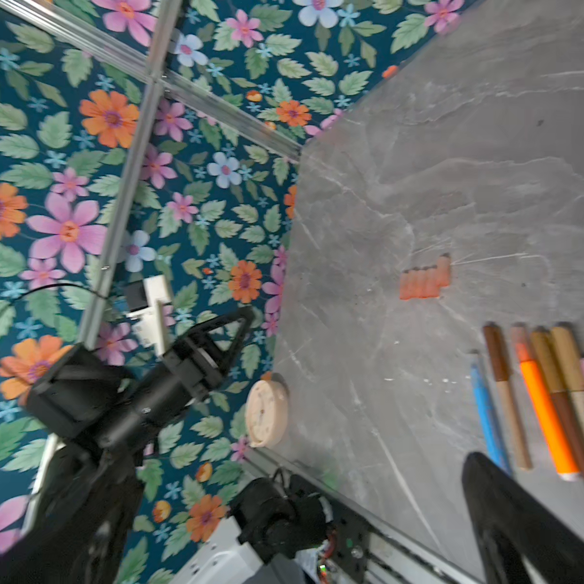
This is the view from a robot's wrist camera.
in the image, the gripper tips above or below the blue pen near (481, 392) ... below
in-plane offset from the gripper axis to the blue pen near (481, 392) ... right by 0.209 m, down by 0.174 m
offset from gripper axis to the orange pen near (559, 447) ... right by 0.245 m, down by 0.171 m
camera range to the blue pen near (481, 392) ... 0.363 m
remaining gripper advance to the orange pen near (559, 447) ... 0.146 m
